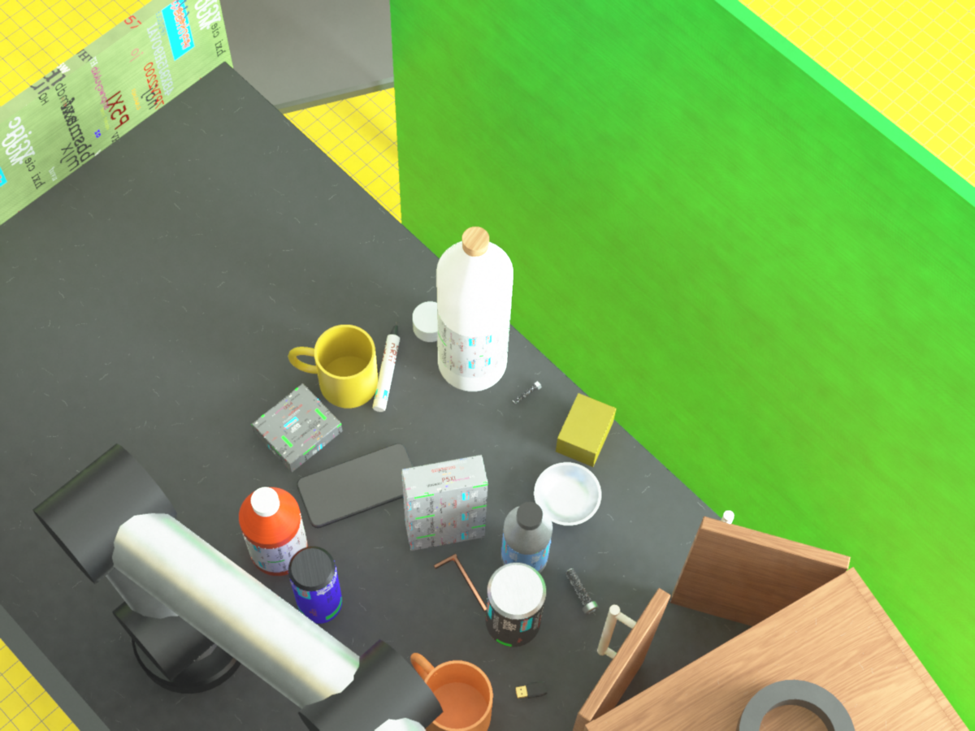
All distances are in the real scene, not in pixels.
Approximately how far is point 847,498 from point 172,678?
112.3 centimetres

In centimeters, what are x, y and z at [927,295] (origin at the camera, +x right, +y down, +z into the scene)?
(52.7, -8.4, 193.4)

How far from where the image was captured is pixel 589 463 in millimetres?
2005

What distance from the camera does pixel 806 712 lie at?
1.614 meters

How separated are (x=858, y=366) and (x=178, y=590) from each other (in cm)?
99.0

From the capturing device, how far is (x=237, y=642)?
1652mm

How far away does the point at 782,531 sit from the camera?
8.937ft

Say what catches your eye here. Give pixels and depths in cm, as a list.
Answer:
- bottle (473, 311): 185.5 cm
- mug (457, 694): 188.0 cm

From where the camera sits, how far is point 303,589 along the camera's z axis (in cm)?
180.0

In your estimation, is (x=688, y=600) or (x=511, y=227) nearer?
(x=688, y=600)

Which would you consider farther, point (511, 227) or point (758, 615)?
point (511, 227)

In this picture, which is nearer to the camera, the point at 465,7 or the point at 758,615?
the point at 758,615

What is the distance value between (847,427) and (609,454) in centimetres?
46.2

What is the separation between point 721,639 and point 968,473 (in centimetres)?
45.6

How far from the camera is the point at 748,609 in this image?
1.876 m

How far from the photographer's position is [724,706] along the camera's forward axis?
1.615 meters

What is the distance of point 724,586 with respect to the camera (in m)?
1.833

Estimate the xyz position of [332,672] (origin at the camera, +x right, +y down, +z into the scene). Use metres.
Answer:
(-0.157, 0.312, 1.639)
